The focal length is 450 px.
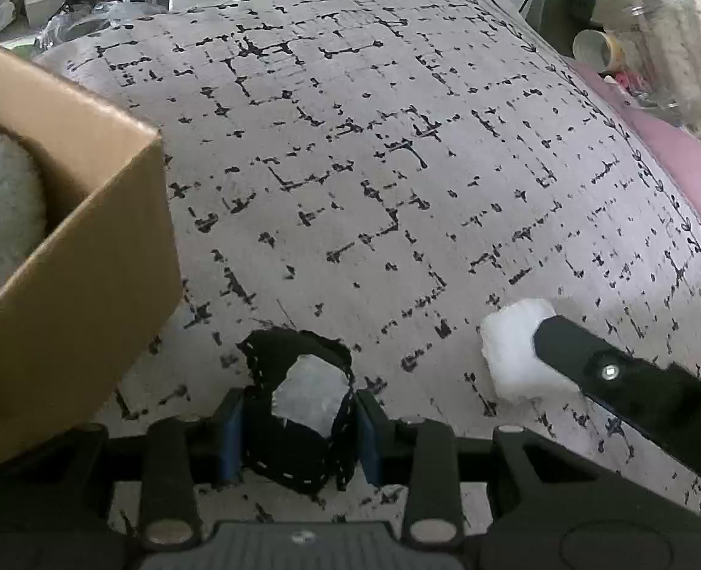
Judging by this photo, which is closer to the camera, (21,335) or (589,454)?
(21,335)

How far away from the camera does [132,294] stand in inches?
4.57

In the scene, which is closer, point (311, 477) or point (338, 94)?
point (311, 477)

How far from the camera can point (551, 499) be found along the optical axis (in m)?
0.066

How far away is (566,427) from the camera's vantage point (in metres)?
0.197

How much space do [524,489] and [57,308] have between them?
101 millimetres

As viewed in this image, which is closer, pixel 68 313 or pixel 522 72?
pixel 68 313

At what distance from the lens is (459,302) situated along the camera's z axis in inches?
8.31

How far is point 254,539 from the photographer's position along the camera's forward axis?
0.057 m

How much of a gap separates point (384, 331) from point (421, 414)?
0.039 m

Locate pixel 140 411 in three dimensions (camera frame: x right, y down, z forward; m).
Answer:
(-0.076, 0.047, 0.148)

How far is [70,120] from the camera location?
0.097 meters

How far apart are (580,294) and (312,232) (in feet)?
0.516

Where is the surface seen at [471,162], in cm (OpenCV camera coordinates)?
(7.3, -7.2, 25.5)

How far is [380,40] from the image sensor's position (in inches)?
11.14

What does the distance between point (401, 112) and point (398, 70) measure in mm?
42

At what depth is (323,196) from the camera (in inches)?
8.44
